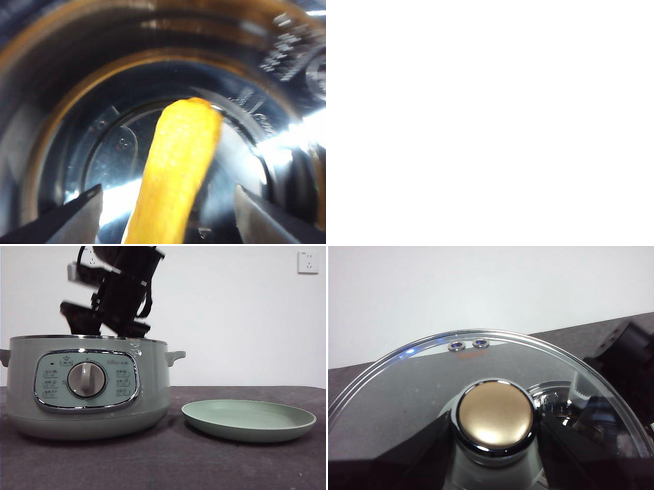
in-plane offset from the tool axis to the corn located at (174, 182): Right 0.1 in, up 0.1 in.
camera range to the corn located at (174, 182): 5.4 in.
